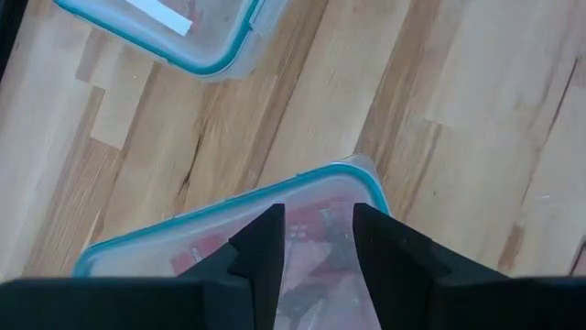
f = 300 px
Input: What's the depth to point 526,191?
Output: 0.22 meters
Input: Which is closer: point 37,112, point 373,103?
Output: Point 373,103
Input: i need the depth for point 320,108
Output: 0.26 meters
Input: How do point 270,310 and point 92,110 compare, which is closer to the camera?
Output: Point 270,310
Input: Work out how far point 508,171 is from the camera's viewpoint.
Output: 0.23 meters
